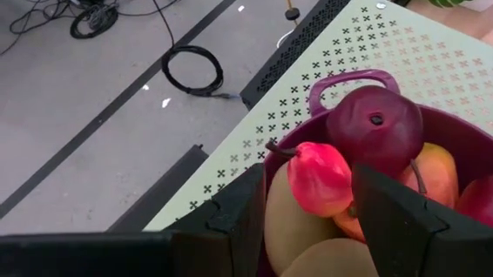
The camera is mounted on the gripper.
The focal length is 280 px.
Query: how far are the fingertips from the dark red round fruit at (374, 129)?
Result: 1.3 inches.
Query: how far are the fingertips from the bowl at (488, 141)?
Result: 3.9 inches.
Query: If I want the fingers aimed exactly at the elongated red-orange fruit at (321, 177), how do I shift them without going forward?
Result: 0.2 inches right, 0.0 inches down.
